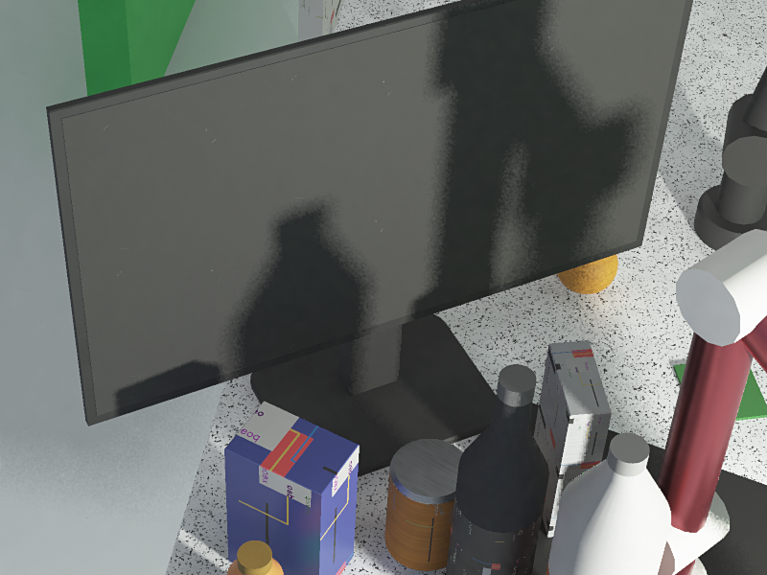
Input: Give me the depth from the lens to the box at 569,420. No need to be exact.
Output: The box at 569,420 sits about 5 ft away.
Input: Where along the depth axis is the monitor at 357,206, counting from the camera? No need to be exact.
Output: Its depth is about 5 ft.
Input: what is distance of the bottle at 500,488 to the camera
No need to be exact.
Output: The bottle at 500,488 sits about 5 ft away.
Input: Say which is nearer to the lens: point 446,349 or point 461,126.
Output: Point 461,126 is closest.
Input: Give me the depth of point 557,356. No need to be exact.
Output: That's 5 ft.
